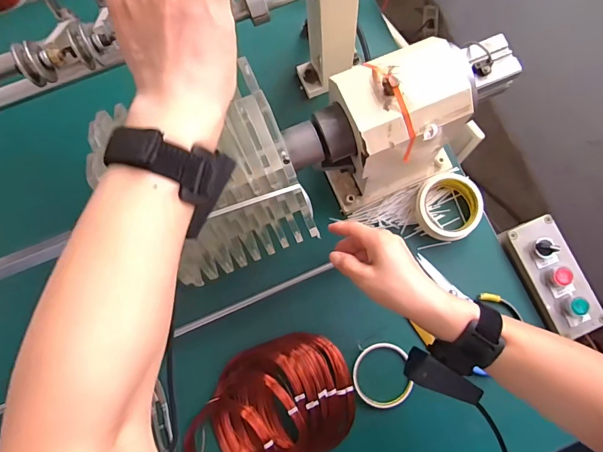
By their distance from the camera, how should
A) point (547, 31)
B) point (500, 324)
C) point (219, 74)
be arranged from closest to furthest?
point (219, 74)
point (500, 324)
point (547, 31)

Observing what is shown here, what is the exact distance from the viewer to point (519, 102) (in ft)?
4.53

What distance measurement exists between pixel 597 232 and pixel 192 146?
145.2 centimetres

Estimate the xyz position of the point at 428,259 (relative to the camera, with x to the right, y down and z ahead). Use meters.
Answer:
(0.193, 0.051, 0.584)

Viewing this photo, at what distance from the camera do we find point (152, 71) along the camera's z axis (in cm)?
25.1

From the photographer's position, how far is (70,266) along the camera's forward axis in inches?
8.70

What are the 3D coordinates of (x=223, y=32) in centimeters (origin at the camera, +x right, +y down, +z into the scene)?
(-4.9, -12.2, 25.5)

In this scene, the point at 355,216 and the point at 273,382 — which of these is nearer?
the point at 273,382

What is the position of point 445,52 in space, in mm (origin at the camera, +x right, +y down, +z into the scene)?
(159, -191, 423)

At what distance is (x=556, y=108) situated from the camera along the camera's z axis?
124.1 cm

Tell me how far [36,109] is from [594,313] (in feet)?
3.08

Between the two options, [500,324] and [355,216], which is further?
[355,216]

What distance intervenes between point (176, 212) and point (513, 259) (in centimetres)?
52.4

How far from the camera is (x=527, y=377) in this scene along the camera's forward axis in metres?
0.33

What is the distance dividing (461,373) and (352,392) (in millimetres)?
232

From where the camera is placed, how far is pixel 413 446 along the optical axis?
53.2cm

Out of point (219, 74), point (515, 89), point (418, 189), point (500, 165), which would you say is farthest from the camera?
point (500, 165)

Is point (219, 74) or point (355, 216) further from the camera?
point (355, 216)

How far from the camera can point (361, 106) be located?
411 millimetres

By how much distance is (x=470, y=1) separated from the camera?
139.9 centimetres

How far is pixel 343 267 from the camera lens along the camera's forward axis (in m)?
0.38

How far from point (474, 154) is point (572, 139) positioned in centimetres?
43.5

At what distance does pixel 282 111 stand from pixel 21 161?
0.46 metres
